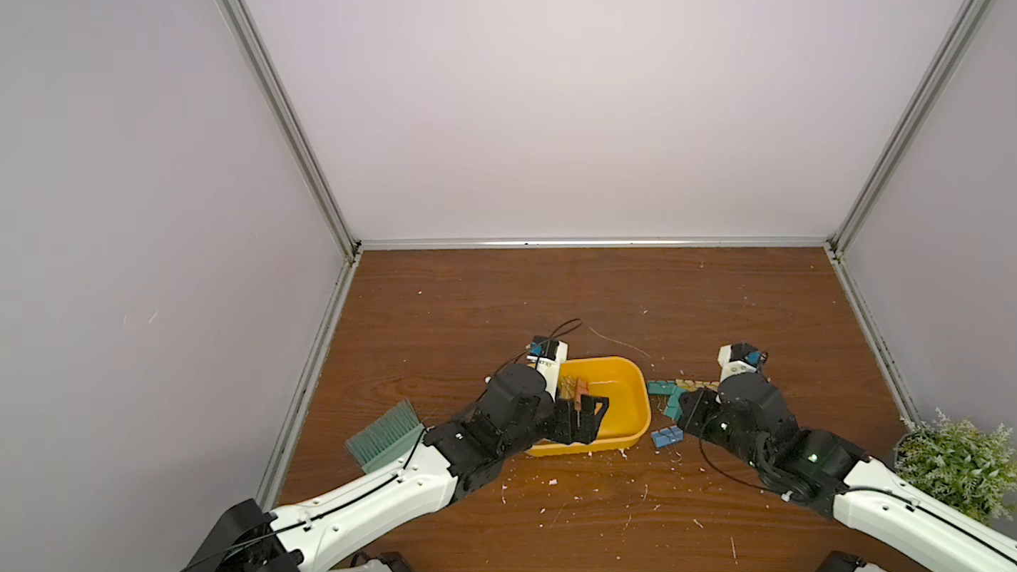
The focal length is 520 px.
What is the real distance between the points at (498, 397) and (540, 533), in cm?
34.2
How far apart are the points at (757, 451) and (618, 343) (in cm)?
49.9
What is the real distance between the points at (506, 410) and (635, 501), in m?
0.372
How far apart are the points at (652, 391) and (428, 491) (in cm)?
52.4
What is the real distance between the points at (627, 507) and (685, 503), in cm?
9.6
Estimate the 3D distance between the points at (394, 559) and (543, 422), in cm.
26.5
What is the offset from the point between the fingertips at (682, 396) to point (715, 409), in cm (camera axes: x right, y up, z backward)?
2.2, 0.4, 10.5
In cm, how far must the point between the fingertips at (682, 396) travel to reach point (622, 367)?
15.3
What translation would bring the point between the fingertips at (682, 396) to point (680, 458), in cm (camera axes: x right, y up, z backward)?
1.7, -12.6, -9.0
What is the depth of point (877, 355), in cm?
107.1
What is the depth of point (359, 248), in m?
1.276
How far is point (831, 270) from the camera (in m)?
1.195
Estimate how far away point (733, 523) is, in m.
0.833
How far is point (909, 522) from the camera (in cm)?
48.4
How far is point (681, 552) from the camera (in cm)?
80.8
